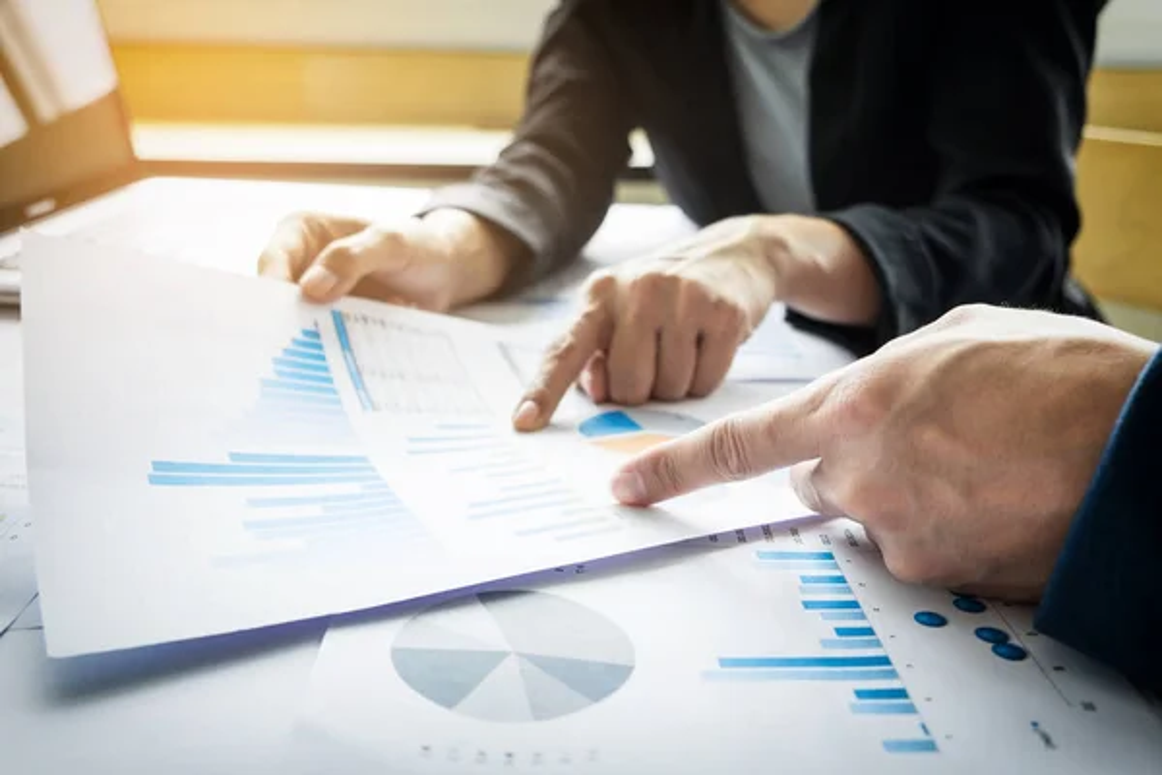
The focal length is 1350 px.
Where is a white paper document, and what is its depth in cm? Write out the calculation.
Pixel: (297, 456)
Opposite edges: (30, 427), (796, 508)
Size in pixels = √((796 - 30)² + (508 - 427)²) = 770 px
Real size ≈ 25.0 cm
Distance from the camera = focal length · real size / size in pixels = 1350 · 25.0 / 770 = 43.8 cm
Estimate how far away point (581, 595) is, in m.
0.40
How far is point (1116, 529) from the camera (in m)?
0.36
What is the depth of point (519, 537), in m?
0.42
